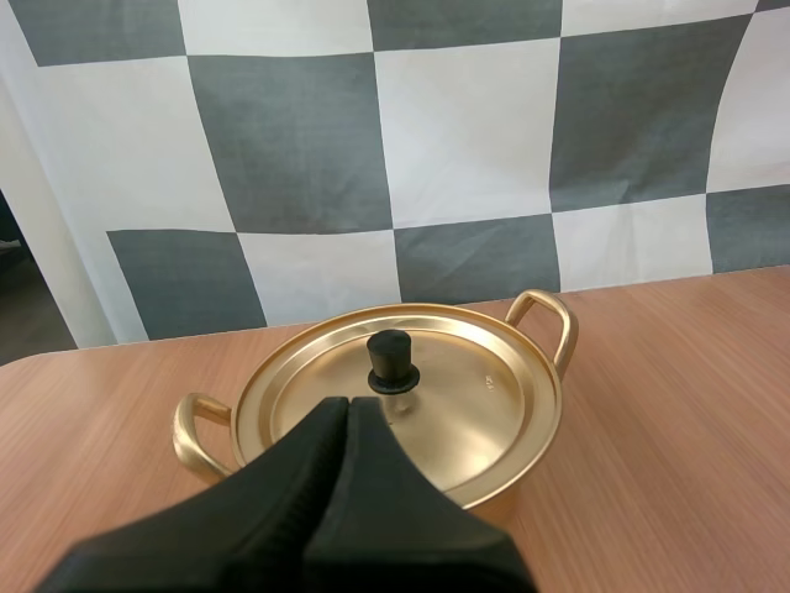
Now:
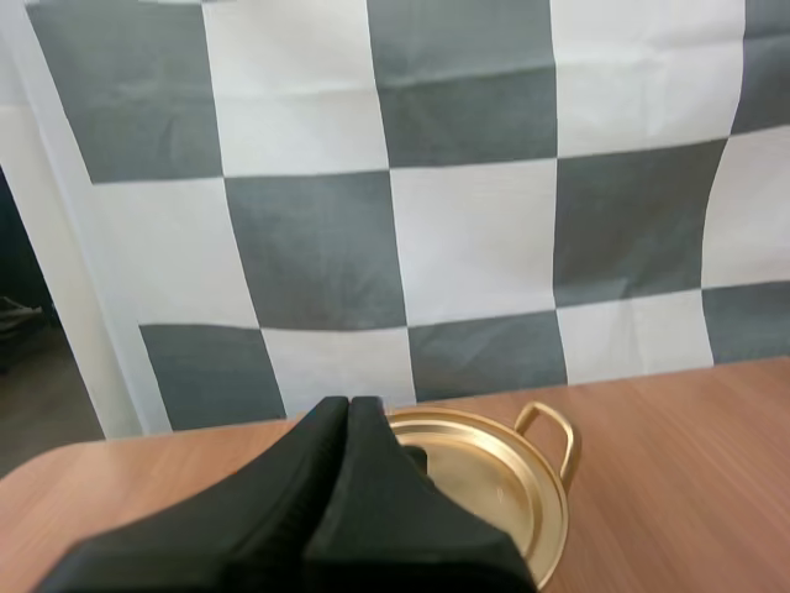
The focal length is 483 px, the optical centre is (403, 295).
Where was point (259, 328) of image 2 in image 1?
[235, 231]
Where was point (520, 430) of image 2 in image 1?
[512, 321]
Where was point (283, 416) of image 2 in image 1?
[263, 325]
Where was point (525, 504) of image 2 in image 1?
[515, 391]
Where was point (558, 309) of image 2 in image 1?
[554, 213]
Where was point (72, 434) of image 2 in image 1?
hidden
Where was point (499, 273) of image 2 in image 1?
[492, 172]
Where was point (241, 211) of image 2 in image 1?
[209, 98]
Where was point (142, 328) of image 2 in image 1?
[110, 234]
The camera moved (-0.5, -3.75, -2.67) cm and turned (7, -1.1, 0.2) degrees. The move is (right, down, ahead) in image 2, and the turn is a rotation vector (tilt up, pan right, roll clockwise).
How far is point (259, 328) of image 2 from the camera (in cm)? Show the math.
Match in image 1: (235, 231)
Lens distortion: small
Without the rotation = (235, 231) rotated by (-7, 1.1, -0.2) degrees = (247, 291)
Shift in y = 291 − 328 = -37 px
Pixels from centre = 291 − 295 = -4 px
Depth = (focal length × move down − pixels from centre × move ahead) ÷ shift = (483 × (-3.75) − (-4) × (-2.67)) ÷ (-37) = (-1811.25 − 10.68) ÷ (-37) = -1821.93 ÷ (-37) = 49.2 cm
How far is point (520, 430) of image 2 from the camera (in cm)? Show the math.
Match in image 1: (512, 321)
Lens distortion: small
Without the rotation = (512, 321) rotated by (-7, 1.1, -0.2) degrees = (524, 381)
Shift in y = 381 − 430 = -49 px
Pixels from centre = 381 − 295 = 86 px
Depth = (focal length × move down − pixels from centre × move ahead) ÷ shift = (483 × (-3.75) − 86 × (-2.67)) ÷ (-49) = (-1811.25 − (-229.62)) ÷ (-49) = -1581.63 ÷ (-49) = 32.3 cm
